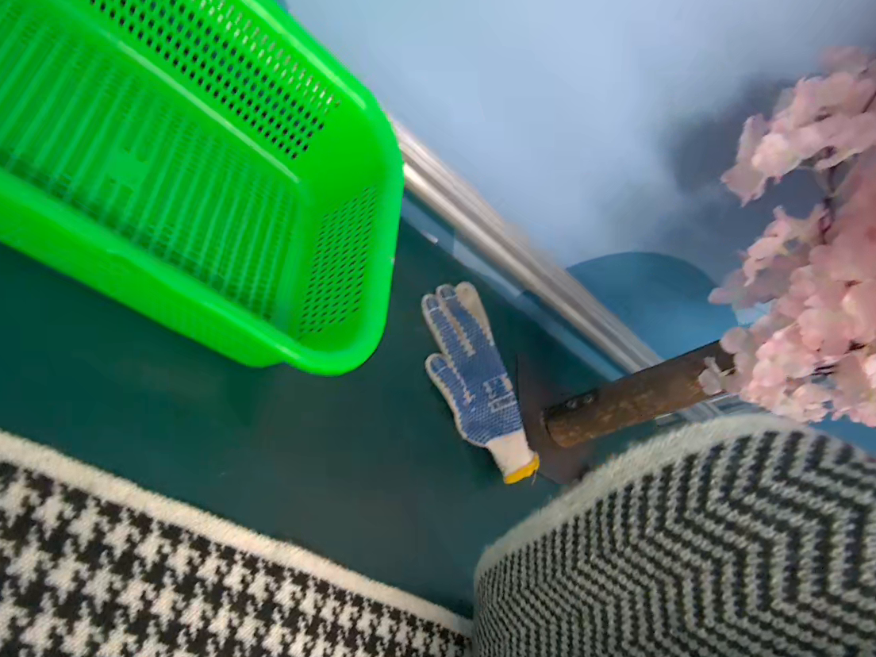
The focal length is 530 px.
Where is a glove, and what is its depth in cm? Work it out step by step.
Position in the image: (469, 375)
Edges: (437, 290), (507, 483)
Size in the image = sqrt((507 - 437)**2 + (483 - 290)**2) = 205 px
True size ~ 20.4 cm
Distance = focal length * true size / size in the image = 530 * 20.4 / 205 = 52.7 cm
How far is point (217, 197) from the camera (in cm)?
42.5
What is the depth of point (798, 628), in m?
0.206
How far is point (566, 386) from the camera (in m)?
0.708
